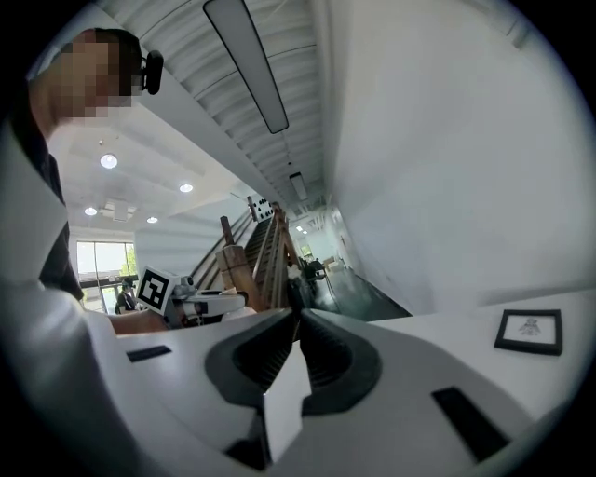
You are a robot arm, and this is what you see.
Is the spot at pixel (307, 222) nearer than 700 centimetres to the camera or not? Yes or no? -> Yes
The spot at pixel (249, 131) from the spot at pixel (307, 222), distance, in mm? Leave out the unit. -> 3694
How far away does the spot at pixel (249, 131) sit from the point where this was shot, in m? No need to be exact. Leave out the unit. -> 1.44
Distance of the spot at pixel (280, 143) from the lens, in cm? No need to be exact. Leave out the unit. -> 184
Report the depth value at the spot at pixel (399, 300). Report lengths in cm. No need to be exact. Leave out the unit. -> 139
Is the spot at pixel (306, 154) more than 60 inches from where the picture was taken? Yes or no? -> Yes
